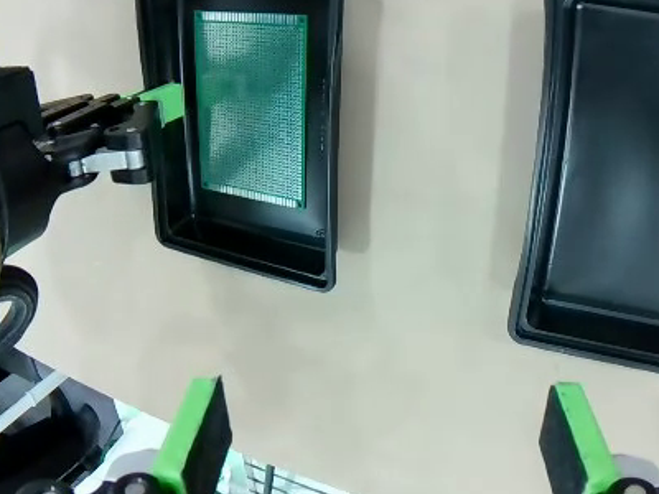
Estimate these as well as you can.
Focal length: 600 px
range to the point at 297,341 - 422 mm.
the point at 590,328 z distance from camera - 294 mm.
depth order the point at 195,216 vs the point at 513,376 - farther - The point at 195,216.
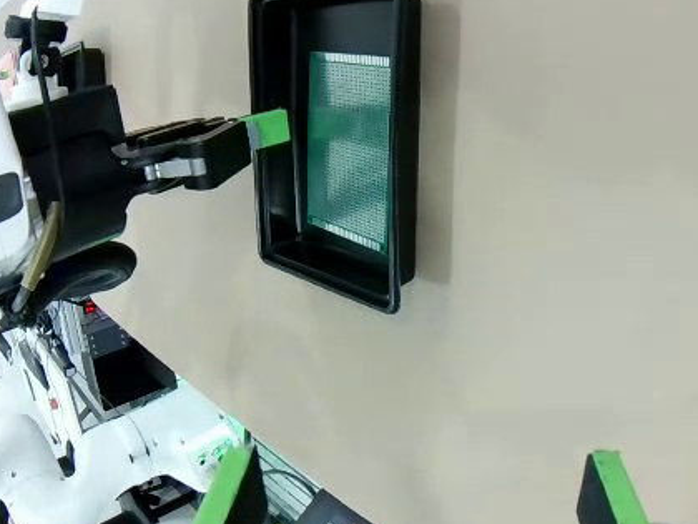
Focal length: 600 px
range to the point at 637,35 - 220 mm.
the point at 299,223 z distance from camera - 426 mm.
depth order the point at 2,20 vs the point at 246,311 - farther - The point at 2,20.
